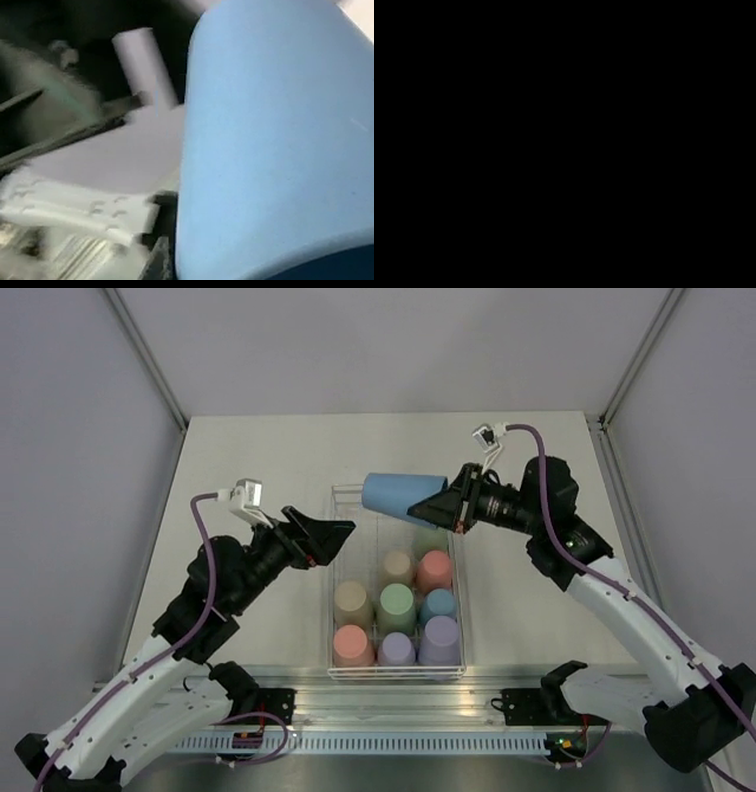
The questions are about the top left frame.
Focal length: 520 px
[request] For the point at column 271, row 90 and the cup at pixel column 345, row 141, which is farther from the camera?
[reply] point at column 271, row 90
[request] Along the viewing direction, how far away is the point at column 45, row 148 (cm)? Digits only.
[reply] 22.2
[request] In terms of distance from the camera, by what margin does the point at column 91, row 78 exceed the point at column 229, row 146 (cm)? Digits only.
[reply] 19.0
